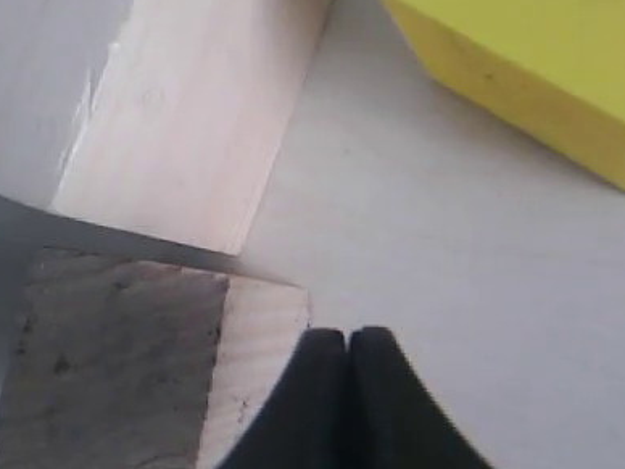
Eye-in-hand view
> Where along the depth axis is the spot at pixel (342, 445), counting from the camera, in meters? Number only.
0.099
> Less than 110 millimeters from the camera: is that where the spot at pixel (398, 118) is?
No
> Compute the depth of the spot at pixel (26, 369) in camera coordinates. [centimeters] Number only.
17.3
